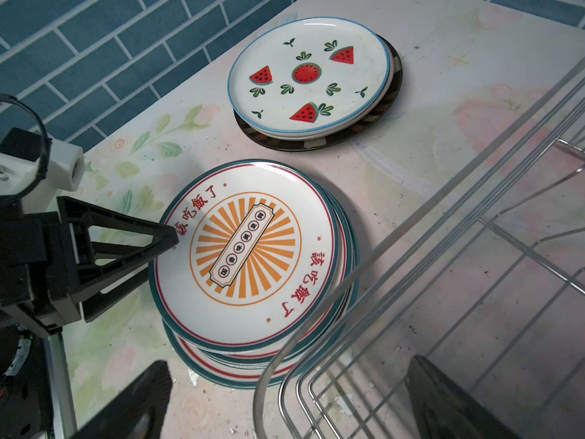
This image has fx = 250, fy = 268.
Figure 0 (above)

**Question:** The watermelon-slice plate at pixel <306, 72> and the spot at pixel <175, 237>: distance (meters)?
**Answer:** 0.270 m.

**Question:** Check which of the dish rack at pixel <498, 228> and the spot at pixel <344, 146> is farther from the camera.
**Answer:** The spot at pixel <344, 146>.

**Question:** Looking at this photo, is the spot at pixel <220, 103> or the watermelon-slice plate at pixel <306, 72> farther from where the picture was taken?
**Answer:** The spot at pixel <220, 103>.

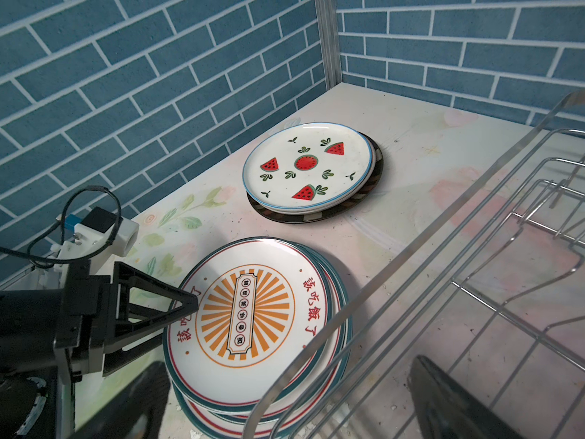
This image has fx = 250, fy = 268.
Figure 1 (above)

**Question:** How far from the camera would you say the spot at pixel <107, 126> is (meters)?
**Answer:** 0.456 m.

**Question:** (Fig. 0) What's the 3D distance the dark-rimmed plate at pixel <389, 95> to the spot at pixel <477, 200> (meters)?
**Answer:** 0.148 m.

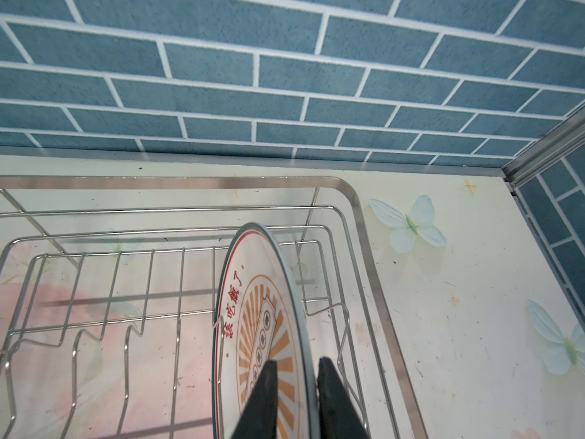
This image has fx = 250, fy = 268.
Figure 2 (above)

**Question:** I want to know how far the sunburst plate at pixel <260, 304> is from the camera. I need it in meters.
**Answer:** 0.150 m.

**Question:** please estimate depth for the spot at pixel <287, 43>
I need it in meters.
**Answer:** 0.259 m.

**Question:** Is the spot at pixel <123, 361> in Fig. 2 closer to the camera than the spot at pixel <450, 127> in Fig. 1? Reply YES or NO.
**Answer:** YES.

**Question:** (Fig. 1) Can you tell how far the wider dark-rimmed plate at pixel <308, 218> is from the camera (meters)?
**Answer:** 0.347 m.

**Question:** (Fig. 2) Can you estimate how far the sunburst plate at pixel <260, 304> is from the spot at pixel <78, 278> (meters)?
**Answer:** 0.226 m.

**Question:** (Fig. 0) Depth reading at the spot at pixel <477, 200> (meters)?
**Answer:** 0.255 m.

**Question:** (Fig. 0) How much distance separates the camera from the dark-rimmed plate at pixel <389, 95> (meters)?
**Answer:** 0.305 m.

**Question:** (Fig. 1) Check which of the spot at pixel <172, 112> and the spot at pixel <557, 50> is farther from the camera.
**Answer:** The spot at pixel <172, 112>.

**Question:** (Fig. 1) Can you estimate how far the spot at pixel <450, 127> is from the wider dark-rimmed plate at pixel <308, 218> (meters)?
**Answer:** 0.300 m.

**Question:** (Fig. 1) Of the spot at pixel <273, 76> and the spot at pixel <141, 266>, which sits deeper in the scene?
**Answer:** The spot at pixel <273, 76>.

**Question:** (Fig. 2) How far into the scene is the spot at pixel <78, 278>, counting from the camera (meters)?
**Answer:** 0.253 m.

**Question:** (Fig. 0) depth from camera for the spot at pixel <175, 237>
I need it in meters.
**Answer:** 0.225 m.

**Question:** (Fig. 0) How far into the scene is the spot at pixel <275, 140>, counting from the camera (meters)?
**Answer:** 0.311 m.

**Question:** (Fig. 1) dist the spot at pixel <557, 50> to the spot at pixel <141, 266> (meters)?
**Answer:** 0.678 m.

